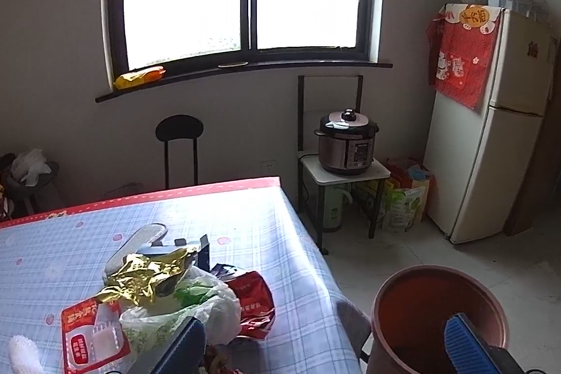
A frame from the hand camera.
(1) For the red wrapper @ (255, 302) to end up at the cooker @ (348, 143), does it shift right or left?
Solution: right
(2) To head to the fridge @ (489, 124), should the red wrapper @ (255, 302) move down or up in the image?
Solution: up
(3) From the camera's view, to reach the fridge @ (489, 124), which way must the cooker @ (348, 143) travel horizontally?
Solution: right
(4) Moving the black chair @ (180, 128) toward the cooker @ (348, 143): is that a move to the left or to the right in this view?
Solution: right
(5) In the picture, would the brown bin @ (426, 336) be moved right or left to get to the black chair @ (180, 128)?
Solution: left
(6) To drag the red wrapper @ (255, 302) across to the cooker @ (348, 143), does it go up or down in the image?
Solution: up
